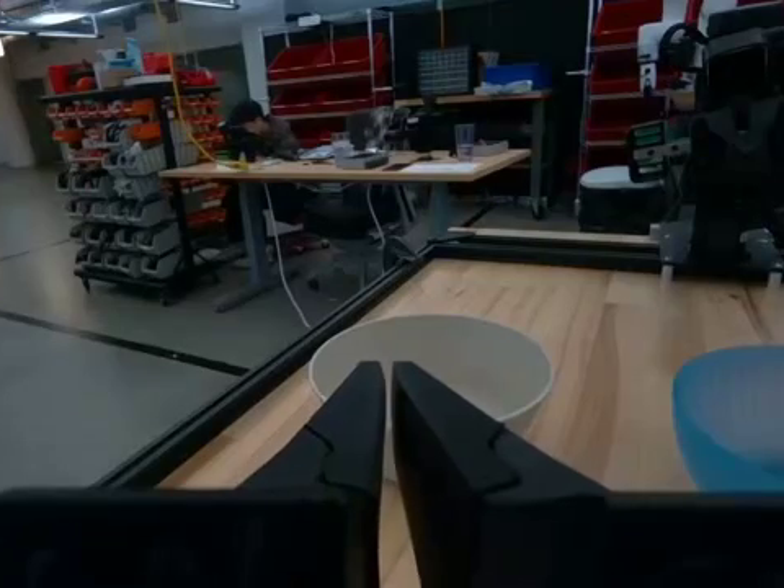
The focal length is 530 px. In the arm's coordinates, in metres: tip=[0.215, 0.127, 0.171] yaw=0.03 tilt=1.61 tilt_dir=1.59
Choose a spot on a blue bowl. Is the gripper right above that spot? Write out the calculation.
Blue bowl: pixel (770, 400)
Going straight down, the gripper lands: below the image
Error right in the image ≈ 0.262 m
Error up in the image ≈ 0.213 m
Image right, in the arm's axes = (cos(yaw), sin(yaw)) = (cos(0.03), sin(0.03)) = (1.000, 0.030)
Image up, in the arm's axes = (-sin(yaw), cos(yaw)) = (-0.030, 1.000)
Move = error right × image right + error up × image up = 0.262 × (1.000, 0.030) + 0.213 × (-0.030, 1.000) = (0.256, 0.221) m
New position = tip + move = (0.215, 0.127) + (0.256, 0.221) = (0.471, 0.348) m
Length of the move = √(0.256² + 0.221²) = 0.338 m
Lined up (within 0.02 m)? 0.338 ≥ 0.02, so no
